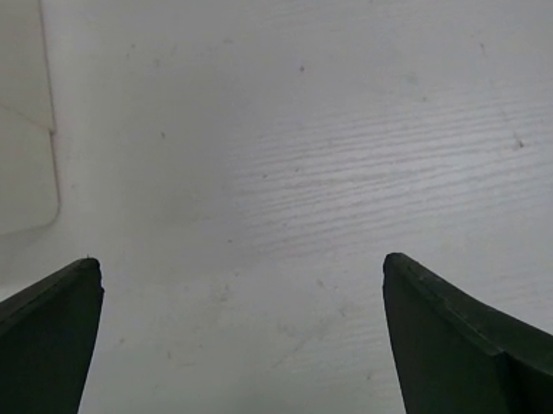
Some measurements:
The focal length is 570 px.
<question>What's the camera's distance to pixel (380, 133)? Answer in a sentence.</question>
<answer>The distance from the camera to pixel (380, 133) is 0.305 meters.</answer>
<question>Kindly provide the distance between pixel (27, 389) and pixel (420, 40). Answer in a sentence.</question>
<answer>From pixel (27, 389) to pixel (420, 40) it is 0.272 meters.</answer>
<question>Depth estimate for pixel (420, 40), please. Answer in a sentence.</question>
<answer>The distance from the camera to pixel (420, 40) is 0.309 meters.</answer>
